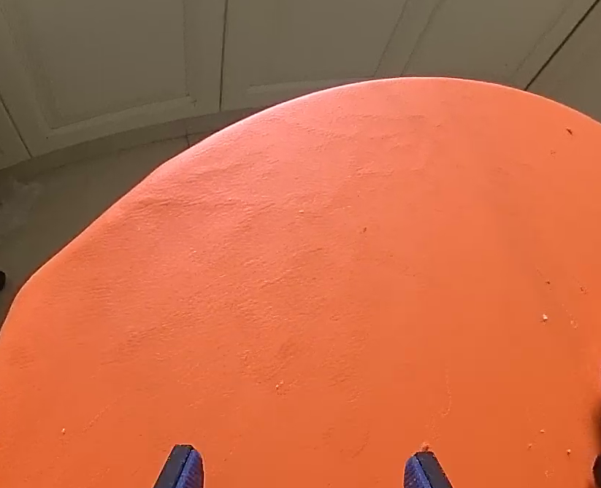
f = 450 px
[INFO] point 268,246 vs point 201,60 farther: Point 201,60.
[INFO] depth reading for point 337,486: 0.152 meters.
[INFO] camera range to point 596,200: 0.245 meters.
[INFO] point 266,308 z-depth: 0.181 meters.
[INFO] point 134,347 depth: 0.167 meters.
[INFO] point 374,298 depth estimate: 0.190 meters.
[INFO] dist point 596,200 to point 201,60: 0.808 meters.
